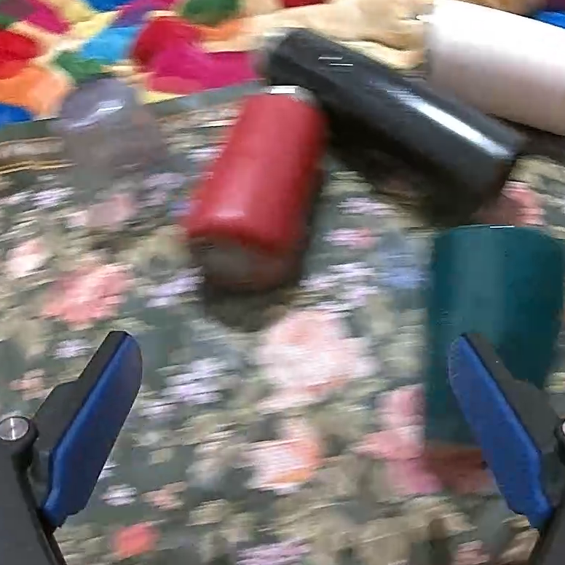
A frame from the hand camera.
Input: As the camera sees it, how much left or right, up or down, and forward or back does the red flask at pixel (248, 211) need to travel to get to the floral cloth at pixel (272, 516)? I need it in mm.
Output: right by 12 mm, down by 133 mm, back by 43 mm
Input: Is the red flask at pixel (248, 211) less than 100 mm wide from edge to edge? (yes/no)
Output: yes
